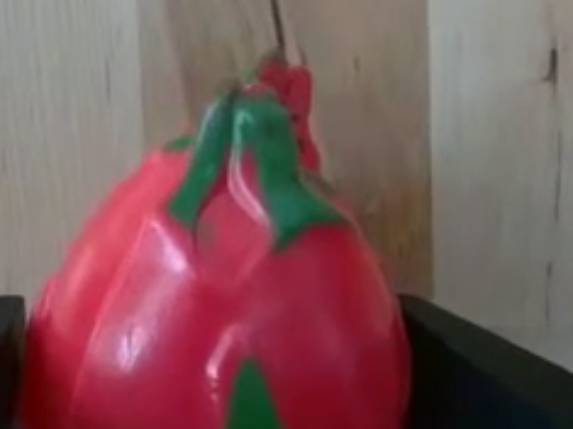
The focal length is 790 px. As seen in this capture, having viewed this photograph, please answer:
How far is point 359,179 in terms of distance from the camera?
0.118 metres

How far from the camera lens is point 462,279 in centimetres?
12.2

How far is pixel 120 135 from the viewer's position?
0.111 metres

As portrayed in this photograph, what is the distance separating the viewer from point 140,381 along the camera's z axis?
7.7cm

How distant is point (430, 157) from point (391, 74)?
13 millimetres

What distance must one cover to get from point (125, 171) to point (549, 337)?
0.221 ft

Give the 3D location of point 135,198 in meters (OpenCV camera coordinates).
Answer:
(-0.016, -0.002, 0.084)

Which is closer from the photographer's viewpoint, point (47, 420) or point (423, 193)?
point (47, 420)

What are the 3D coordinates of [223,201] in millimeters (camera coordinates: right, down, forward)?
(-7, -1, 79)

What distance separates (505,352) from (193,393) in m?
0.037

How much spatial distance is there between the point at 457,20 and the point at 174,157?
5.3cm

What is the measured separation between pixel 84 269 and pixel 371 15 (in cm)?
5.8

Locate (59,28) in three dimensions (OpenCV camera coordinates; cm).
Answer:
(-3.2, -2.6, 10.8)

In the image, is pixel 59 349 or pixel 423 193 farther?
pixel 423 193

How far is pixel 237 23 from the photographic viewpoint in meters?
0.112

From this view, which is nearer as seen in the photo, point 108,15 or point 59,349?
point 59,349

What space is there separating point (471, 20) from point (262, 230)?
0.057 m

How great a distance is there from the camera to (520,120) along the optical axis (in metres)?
0.121

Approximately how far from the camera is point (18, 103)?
108 millimetres

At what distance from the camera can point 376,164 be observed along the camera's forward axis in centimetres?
11.8

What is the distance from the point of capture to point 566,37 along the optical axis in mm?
121
